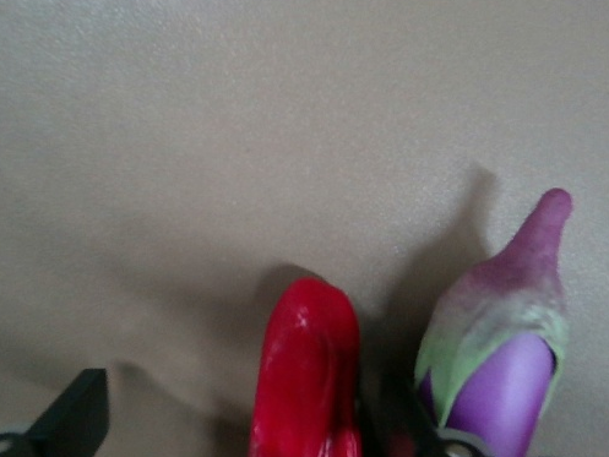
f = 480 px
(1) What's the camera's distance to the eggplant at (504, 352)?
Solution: The camera is 12.3 centimeters from the eggplant at (504, 352).
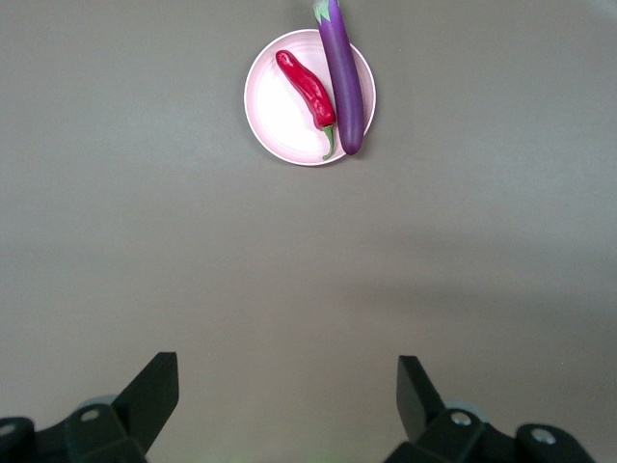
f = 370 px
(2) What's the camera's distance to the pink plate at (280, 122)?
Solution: The camera is 58.3 centimeters from the pink plate at (280, 122).
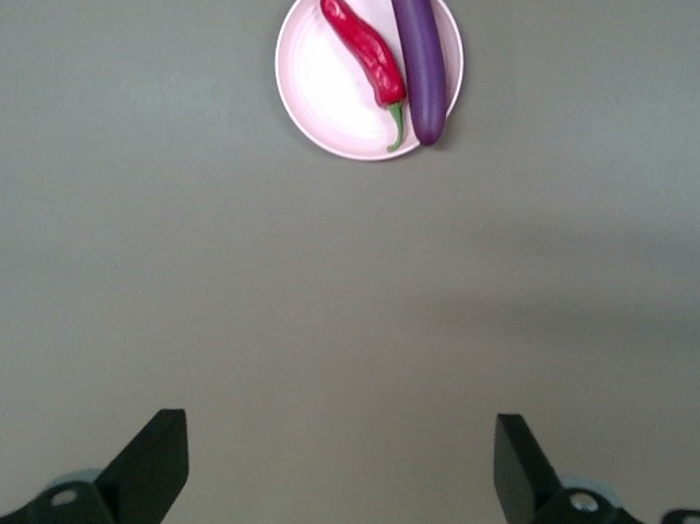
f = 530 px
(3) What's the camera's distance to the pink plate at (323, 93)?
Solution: The camera is 56.8 centimeters from the pink plate at (323, 93).
